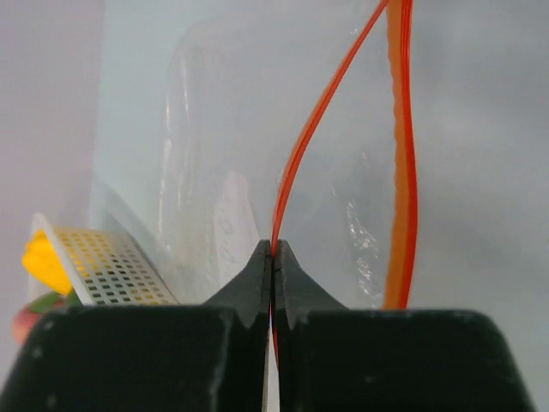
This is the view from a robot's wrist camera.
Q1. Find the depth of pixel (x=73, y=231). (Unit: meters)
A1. 0.398 meters

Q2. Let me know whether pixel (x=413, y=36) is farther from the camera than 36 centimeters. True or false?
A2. false

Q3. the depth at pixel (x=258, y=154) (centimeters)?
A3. 29.1 centimeters

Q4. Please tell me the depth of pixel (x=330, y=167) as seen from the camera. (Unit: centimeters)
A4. 24.5 centimeters

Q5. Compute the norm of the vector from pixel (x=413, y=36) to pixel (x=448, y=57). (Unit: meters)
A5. 0.026 meters

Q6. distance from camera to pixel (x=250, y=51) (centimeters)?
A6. 28.5 centimeters

